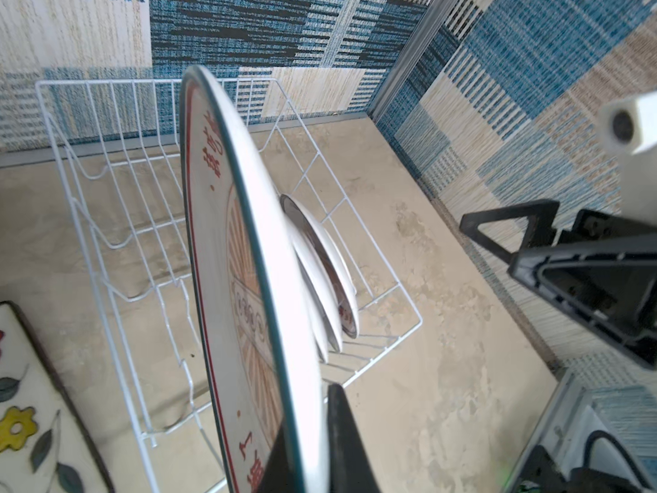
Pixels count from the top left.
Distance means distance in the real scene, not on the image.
As the crow flies, point (20, 177) to point (605, 261) is 23.9 inches.
Looking through the camera, point (20, 177) is about 15.2 inches away.
Along the optical axis, point (457, 432) lies beyond point (56, 344) by 6.6 inches.
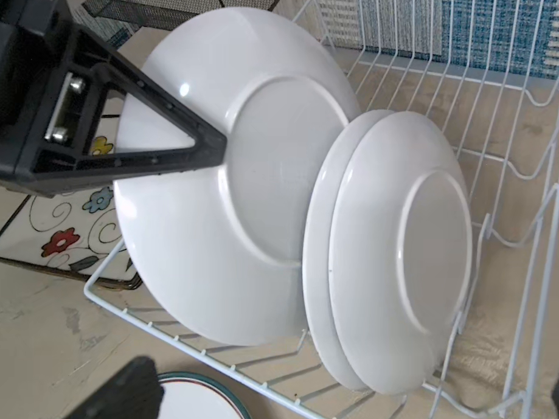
As the crow flies, point (213, 228) to point (437, 16) is 17.8 inches.
Looking through the camera, point (59, 89) is about 7.1 inches away.
Along the optical axis, point (6, 239) lies beyond point (286, 217) by 11.5 inches.
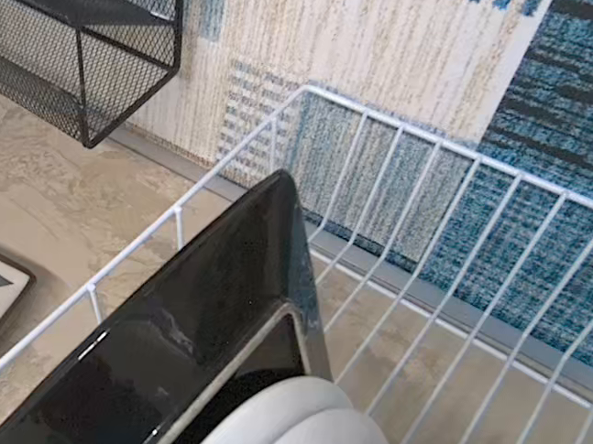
As the crow flies, point (547, 209) to point (346, 275) is 5.3 inches.
Looking through the camera, point (389, 395) is about 18.8 inches away.
Along the optical axis, point (346, 275) lies beyond point (323, 387) by 11.0 inches.
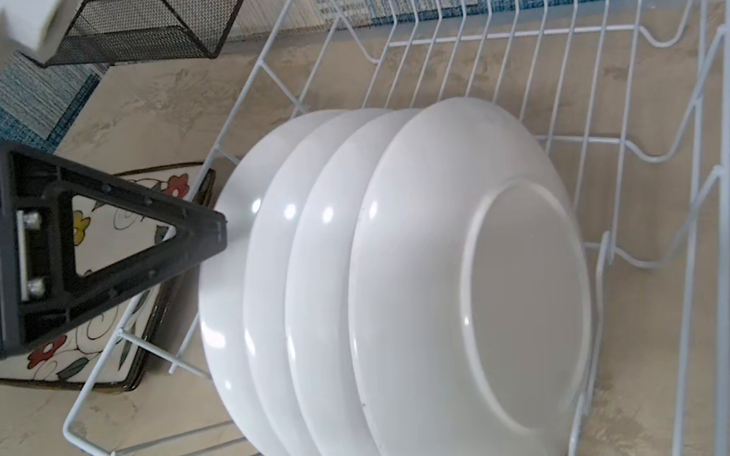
As the crow flies, point (652, 391) to point (178, 96) is 24.2 inches.
Looking through the camera, point (652, 391) is about 11.2 inches away.
